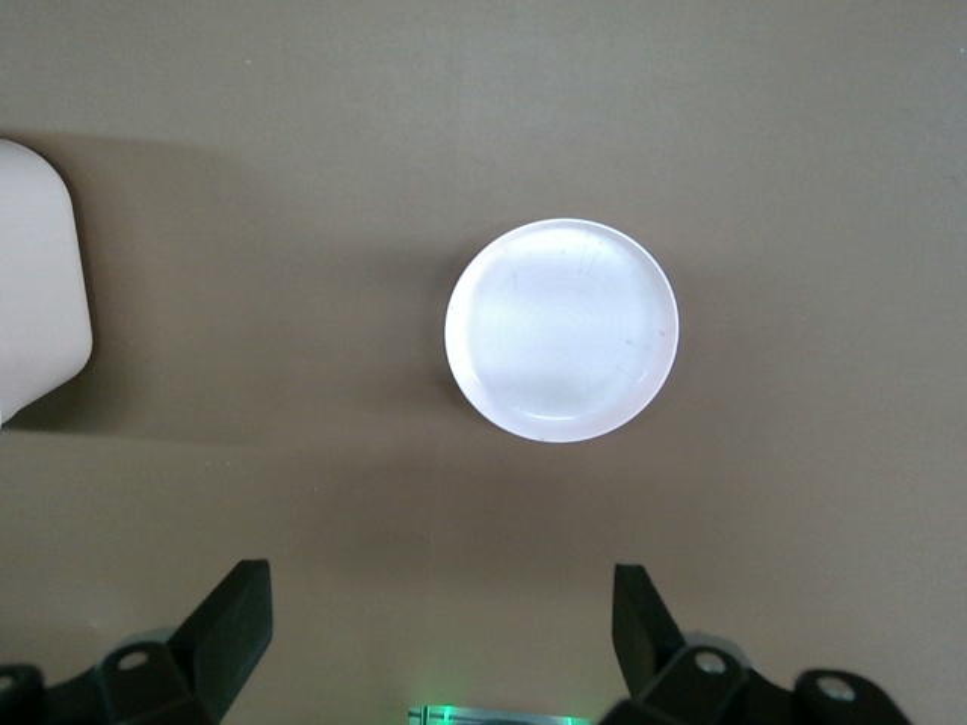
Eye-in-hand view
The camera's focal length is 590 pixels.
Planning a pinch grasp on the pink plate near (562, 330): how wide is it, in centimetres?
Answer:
Somewhere near 18.7 cm.
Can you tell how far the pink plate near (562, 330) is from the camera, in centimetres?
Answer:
That's 48.1 cm.
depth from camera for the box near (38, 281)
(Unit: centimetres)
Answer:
Looks like 41.8 cm.
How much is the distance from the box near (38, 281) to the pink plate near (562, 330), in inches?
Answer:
My estimate is 15.4 in.
